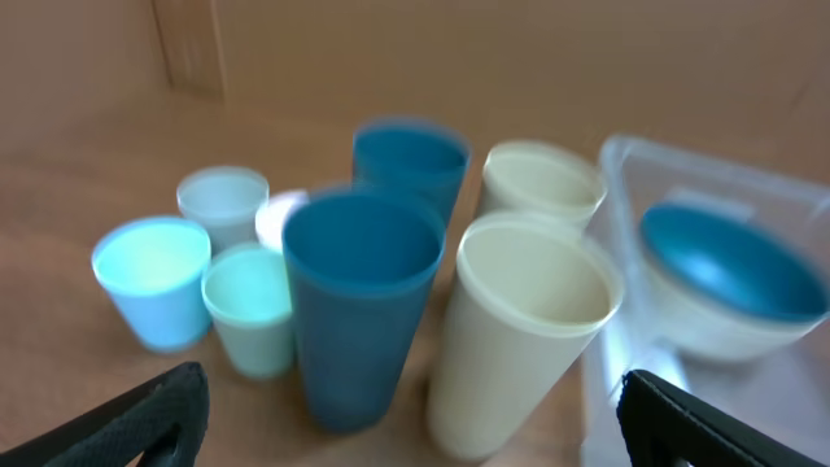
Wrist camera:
Question: How far back from the lens is the cream cup near (527, 330)?
Answer: From the lens, the cream cup near (527, 330) is about 20.7 centimeters away.

Question: How far back from the lens is the dark blue cup near (361, 299)?
Answer: From the lens, the dark blue cup near (361, 299) is about 20.8 centimeters away.

Question: Would a 5 centimeters slot accommodate the cream cup near (527, 330) widthwise? Write 1 for yes and 0 for no.
Answer: 0

Question: From the dark blue cup near (361, 299), how far is the cream cup near (527, 330)?
Answer: From the dark blue cup near (361, 299) to the cream cup near (527, 330) it is 8.3 centimeters.

